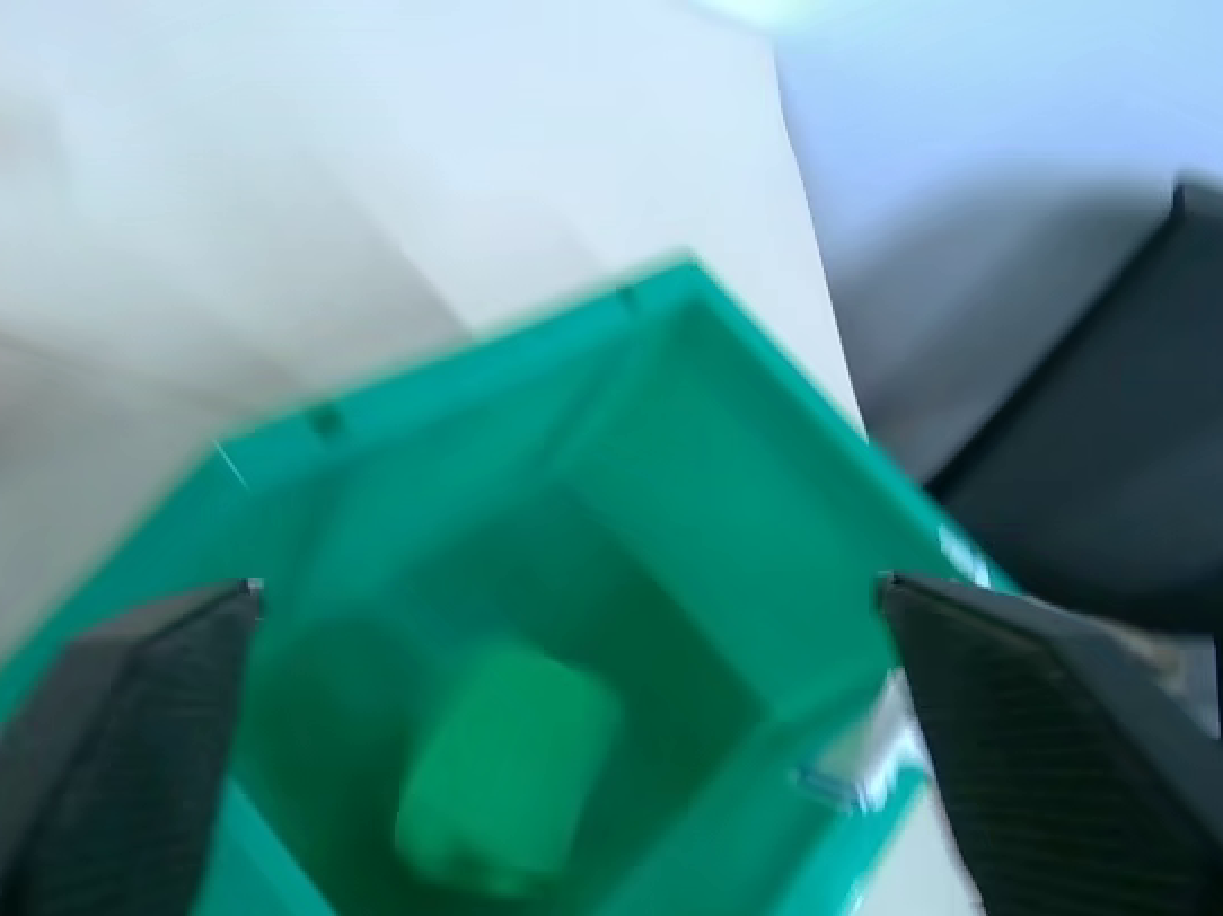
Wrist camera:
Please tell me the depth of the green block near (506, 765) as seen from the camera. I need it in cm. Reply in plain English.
The distance between the lens and the green block near (506, 765) is 21.0 cm.
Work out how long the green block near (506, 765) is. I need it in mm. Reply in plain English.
The physical length of the green block near (506, 765) comes to roughly 60 mm.
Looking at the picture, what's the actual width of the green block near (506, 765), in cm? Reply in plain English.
From the image, the width of the green block near (506, 765) is estimated at 4.2 cm.
